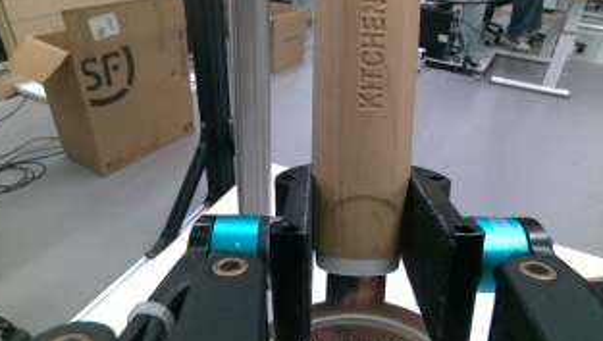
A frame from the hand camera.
From this vantage point, how far off is the surface at x=598, y=124?
1. 513cm
2. 238cm
2. 238cm
Find how much deeper the surface at x=97, y=270 is than the surface at x=386, y=126 in this image.
1. 122cm
2. 60cm
1. 122cm
Which is closest to the camera between the surface at x=201, y=106 and the surface at x=180, y=20?
1. the surface at x=201, y=106
2. the surface at x=180, y=20
1. the surface at x=201, y=106
Compute the depth of the surface at x=54, y=228 in camera coordinates.
1. 19cm
2. 75cm
3. 38cm
4. 147cm
4. 147cm
Estimate the camera's range to the surface at x=590, y=237.
1. 152cm
2. 311cm
3. 637cm
1. 152cm
How long would a straight line from the surface at x=590, y=237 to the surface at x=386, y=126 be?
1. 181cm
2. 310cm
1. 181cm
how far between the surface at x=201, y=106 and the surface at x=598, y=124
1. 230cm
2. 105cm
3. 48cm
1. 230cm
